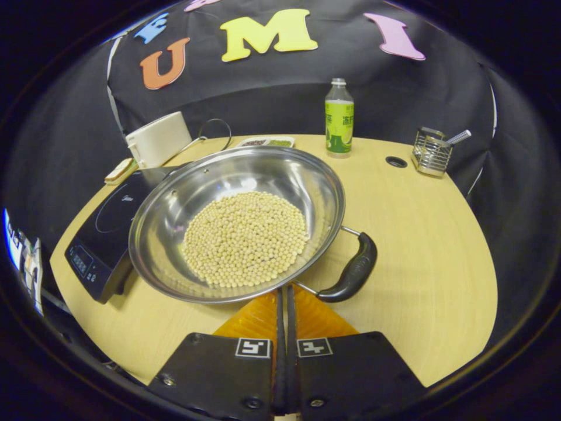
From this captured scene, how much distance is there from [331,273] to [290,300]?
0.10 meters

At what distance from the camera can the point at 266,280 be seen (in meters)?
0.18

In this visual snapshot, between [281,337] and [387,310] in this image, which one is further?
[387,310]

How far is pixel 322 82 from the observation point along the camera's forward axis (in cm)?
48.8

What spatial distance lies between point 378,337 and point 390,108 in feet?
2.36

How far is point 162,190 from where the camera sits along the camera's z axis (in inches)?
9.52

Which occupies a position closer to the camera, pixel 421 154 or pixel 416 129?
pixel 421 154

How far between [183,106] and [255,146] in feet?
2.10

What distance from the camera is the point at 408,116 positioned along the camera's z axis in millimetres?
471

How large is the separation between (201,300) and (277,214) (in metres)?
0.16

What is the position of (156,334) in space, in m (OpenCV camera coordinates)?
(-0.155, 0.172, 0.142)

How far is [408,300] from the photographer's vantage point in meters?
0.15

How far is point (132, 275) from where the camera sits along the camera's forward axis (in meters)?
0.21

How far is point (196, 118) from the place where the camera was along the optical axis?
2.135 ft

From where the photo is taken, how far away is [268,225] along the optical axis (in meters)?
0.24

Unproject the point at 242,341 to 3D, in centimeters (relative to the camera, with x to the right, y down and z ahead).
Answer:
(-1.8, 6.8, 6.5)

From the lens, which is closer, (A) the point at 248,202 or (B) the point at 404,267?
(B) the point at 404,267

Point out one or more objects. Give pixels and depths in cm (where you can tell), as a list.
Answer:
- green bottle (338, 120): 33.8 cm
- induction cooktop (103, 234)
- wooden table (420, 245): 20.1 cm
